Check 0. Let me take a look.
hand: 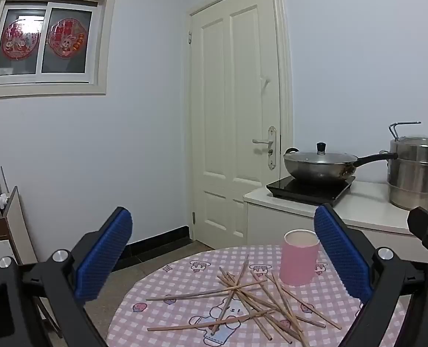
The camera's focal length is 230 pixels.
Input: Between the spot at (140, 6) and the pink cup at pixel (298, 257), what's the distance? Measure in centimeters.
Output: 195
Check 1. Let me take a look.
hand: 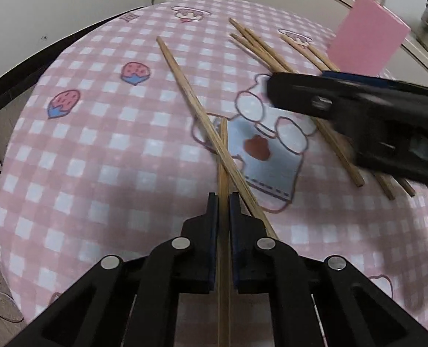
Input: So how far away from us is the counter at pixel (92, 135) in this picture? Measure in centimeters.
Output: 14
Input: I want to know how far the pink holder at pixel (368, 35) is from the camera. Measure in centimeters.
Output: 19
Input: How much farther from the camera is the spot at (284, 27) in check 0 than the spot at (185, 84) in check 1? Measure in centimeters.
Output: 90
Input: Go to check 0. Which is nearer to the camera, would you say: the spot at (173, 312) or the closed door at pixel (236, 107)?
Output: spot at (173, 312)
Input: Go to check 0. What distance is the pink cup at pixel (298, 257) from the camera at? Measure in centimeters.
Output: 42
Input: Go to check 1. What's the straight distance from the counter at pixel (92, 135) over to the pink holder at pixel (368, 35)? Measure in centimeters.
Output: 30
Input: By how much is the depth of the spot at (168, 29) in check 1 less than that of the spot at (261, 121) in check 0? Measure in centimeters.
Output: 112
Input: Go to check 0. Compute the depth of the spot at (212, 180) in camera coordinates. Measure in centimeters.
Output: 174
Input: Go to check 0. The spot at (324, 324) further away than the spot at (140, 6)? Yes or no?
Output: no
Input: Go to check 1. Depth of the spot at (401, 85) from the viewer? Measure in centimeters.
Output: 10
